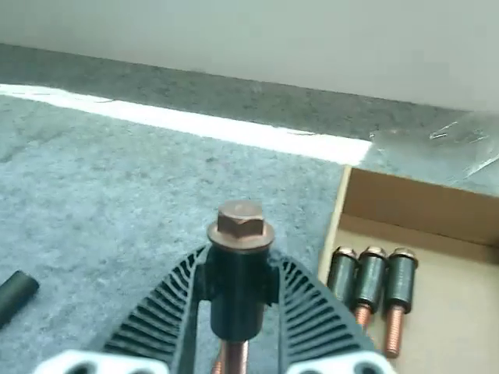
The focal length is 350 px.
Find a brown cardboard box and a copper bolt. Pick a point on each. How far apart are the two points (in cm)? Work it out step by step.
Brown cardboard box: at (449, 225), depth ≈ 27.1 cm
Copper bolt: at (395, 313), depth ≈ 21.8 cm
Difference across the image ≈ 7.9 cm
Depth difference = 27.1 − 21.8 = 5.3 cm
Total distance = √(difference across the image² + depth difference²) = √(7.9² + 5.3²) = 9.5 cm
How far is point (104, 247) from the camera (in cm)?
26.2
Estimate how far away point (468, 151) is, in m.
0.344
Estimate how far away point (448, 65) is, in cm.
40.5
